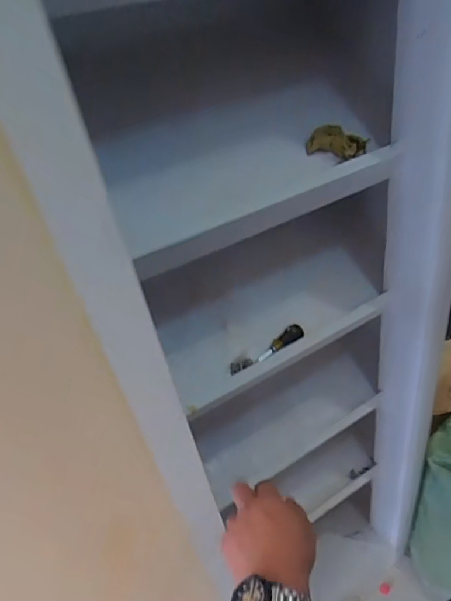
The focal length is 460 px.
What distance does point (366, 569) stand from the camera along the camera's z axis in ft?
4.016

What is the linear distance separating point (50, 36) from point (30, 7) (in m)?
0.015

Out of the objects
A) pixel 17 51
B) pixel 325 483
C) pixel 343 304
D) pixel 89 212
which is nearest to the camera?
pixel 17 51

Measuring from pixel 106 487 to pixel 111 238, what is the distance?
1.023ft

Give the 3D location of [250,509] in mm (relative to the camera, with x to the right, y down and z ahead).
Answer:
(24, 207, 428)

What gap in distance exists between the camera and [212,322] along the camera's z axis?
793 millimetres

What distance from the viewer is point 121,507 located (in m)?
0.530

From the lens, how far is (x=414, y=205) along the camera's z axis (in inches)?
29.67

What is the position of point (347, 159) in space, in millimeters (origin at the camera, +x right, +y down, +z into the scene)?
(174, -191, 684)

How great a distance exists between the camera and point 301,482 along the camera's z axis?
1084mm

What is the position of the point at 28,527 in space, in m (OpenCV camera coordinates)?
(-0.221, 0.256, 0.507)

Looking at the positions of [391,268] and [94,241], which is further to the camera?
[391,268]

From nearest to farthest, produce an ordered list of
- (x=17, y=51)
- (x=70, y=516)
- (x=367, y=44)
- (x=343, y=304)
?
(x=17, y=51) < (x=70, y=516) < (x=367, y=44) < (x=343, y=304)

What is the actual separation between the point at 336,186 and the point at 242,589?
0.528m

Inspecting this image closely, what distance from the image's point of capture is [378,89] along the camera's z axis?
0.911 meters

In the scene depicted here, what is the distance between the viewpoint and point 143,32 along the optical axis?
569mm

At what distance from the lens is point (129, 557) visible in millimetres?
544

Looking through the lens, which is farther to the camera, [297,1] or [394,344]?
[394,344]

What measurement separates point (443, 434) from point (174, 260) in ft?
2.940

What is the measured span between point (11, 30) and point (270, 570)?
0.439 m

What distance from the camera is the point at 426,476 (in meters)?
1.144

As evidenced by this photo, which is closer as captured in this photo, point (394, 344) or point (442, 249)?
point (442, 249)

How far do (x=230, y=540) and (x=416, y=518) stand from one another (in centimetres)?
107.5
